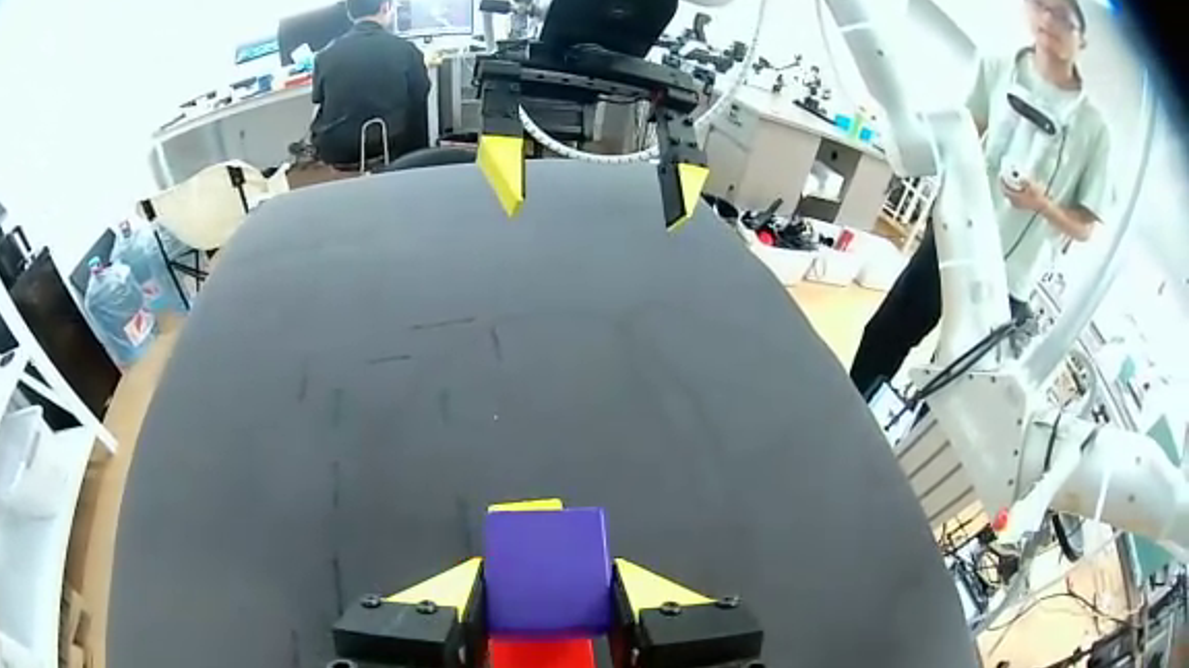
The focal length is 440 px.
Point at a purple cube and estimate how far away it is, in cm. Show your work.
Position in the image: (549, 557)
Opposite edges: (484, 572), (611, 572)
Size in the image = 611 - 484 = 127 px
Real size ≈ 3.0 cm
Distance = focal length * real size / size in the image = 440 * 3.0 / 127 = 10.4 cm
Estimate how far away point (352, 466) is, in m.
0.276
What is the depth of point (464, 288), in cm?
39.9
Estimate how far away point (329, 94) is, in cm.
126.2
